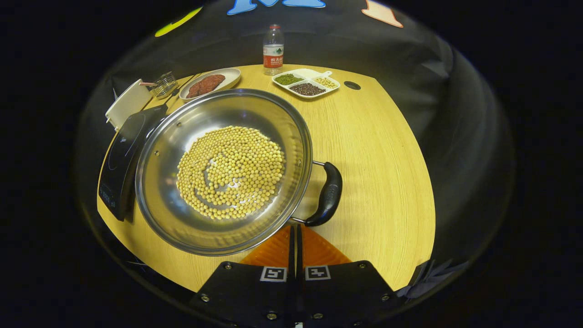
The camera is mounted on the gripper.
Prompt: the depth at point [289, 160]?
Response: 0.204 m

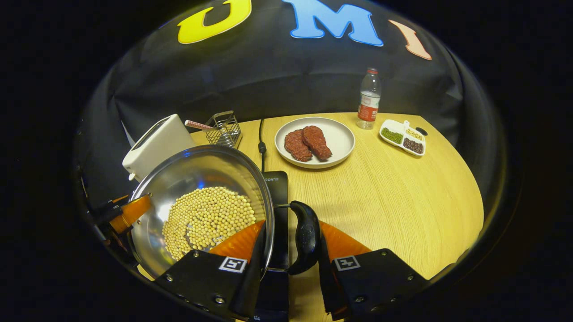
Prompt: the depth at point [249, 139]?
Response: 0.433 m

